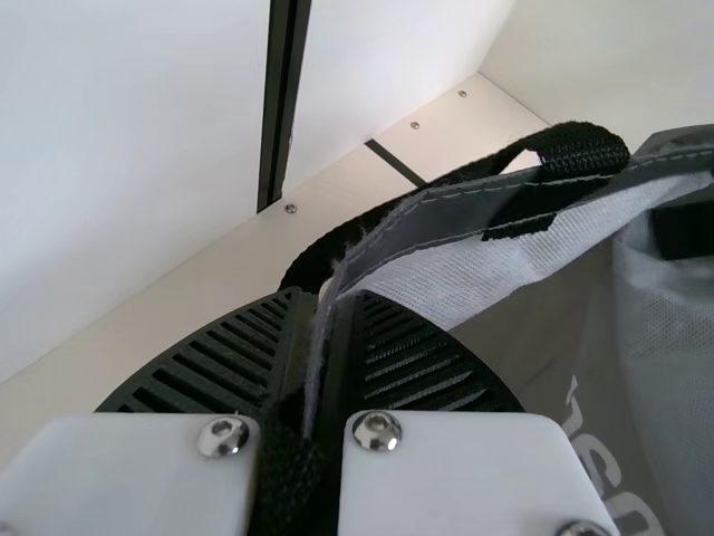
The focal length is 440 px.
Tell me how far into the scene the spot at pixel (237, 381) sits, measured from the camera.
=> 8.8 cm.
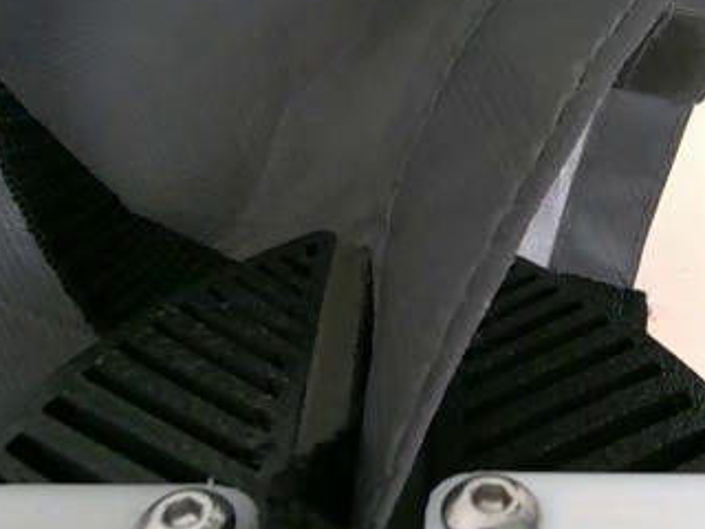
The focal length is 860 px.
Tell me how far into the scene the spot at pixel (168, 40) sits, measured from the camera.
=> 20.7 cm.
